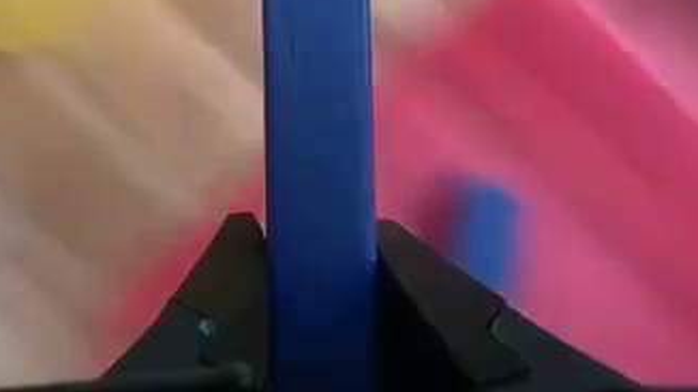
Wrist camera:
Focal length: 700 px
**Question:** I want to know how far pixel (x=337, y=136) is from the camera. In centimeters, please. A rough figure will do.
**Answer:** approx. 8 cm

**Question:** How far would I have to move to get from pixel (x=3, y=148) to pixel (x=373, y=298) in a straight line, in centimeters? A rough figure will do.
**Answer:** approx. 19 cm

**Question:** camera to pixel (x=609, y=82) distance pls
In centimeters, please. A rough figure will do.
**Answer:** approx. 31 cm

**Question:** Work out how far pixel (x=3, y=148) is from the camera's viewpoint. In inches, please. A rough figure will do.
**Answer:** approx. 9 in

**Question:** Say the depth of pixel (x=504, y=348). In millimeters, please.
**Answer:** approx. 71 mm

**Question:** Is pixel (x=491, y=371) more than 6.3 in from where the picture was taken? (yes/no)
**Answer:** no

